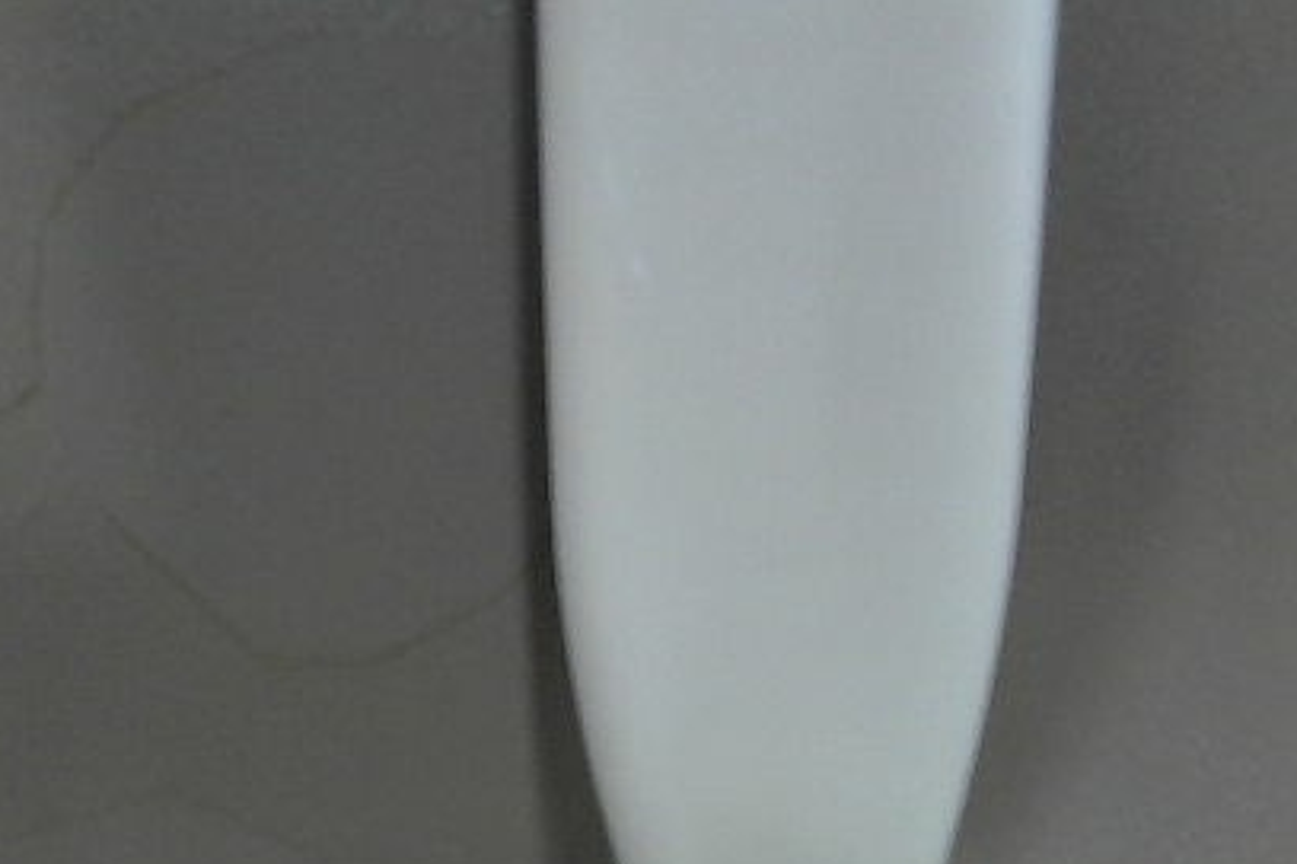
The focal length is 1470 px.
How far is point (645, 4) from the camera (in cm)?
14.2
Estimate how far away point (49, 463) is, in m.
0.168
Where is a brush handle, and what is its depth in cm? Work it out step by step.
Position in the image: (801, 27)
Edges: (565, 602), (1002, 602)
Size in pixels = 1002 − 565 = 437 px
True size ≈ 4.5 cm
Distance = focal length × true size ÷ size in pixels = 1470 × 4.5 ÷ 437 = 15.1 cm
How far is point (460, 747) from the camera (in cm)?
17.8
